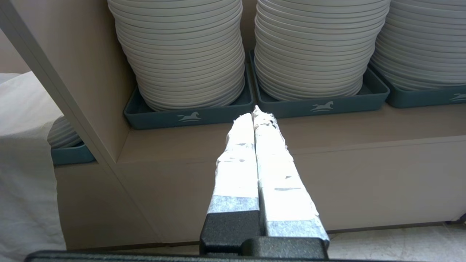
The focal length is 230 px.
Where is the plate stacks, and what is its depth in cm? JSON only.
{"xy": [189, 55], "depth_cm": 37.7}
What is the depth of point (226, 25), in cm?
38.0
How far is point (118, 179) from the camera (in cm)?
42.3
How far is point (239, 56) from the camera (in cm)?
44.5
